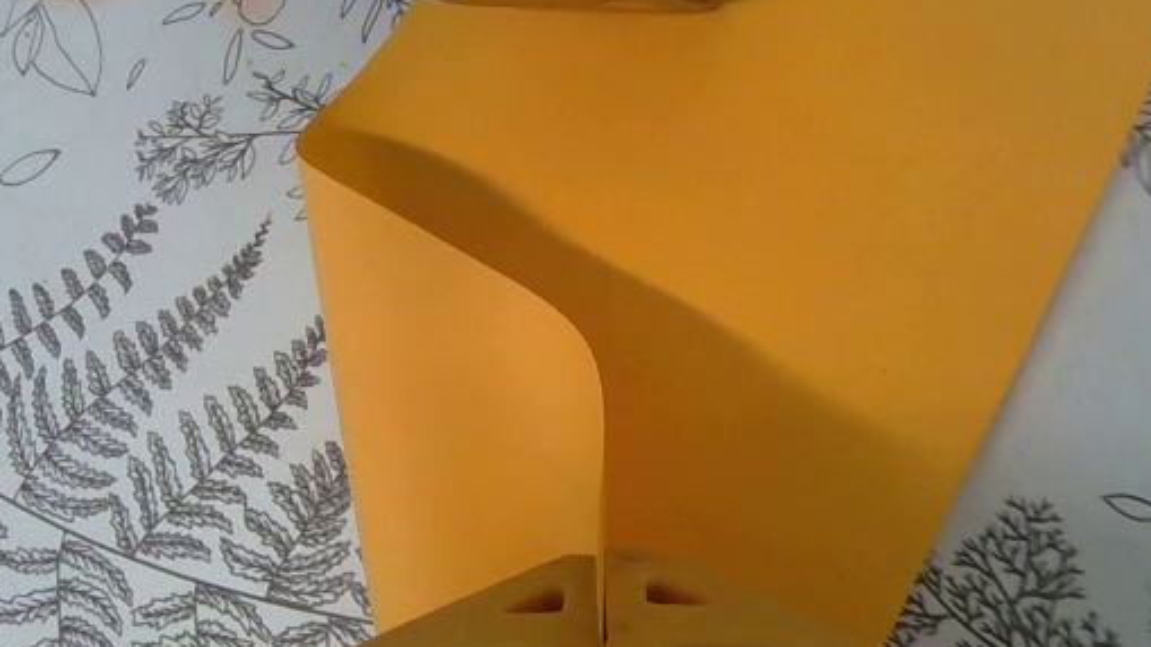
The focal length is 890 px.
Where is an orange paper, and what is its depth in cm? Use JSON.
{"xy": [801, 204], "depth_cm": 11.0}
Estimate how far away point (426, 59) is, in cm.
12.9
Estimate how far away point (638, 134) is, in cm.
11.8
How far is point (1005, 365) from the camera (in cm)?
10.1
